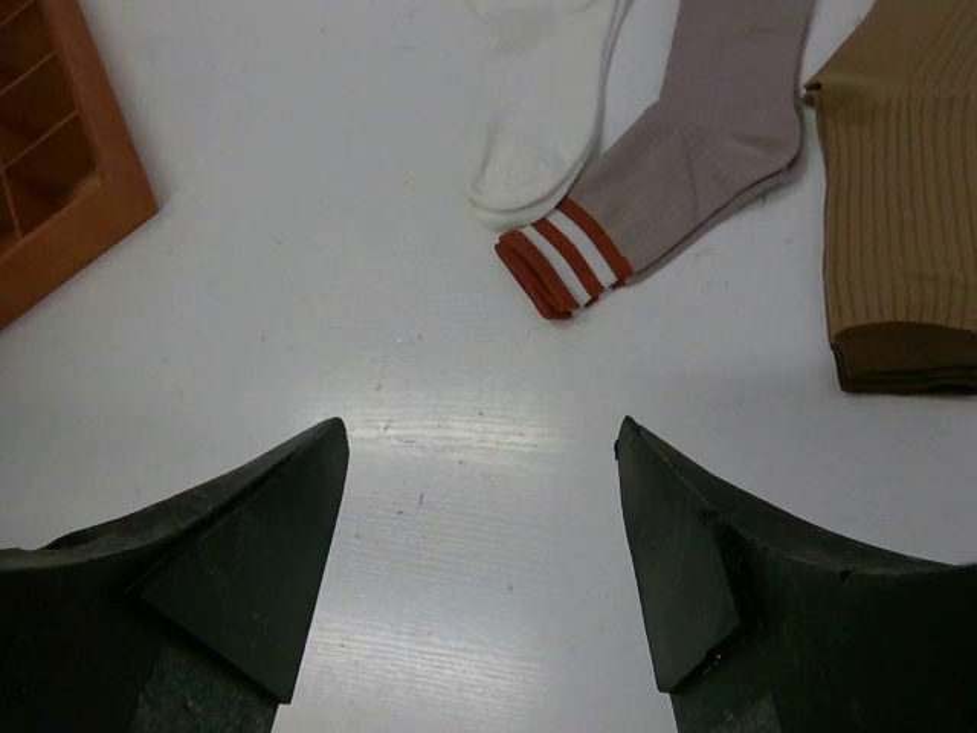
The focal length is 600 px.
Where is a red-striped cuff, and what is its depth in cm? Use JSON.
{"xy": [565, 260], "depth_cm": 36.4}
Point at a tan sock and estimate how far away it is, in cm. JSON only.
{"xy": [893, 98], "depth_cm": 33.3}
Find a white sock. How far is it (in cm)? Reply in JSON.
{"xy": [551, 46], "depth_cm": 42.1}
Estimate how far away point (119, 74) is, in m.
0.556
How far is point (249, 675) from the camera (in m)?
0.094
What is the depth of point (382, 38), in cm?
47.3
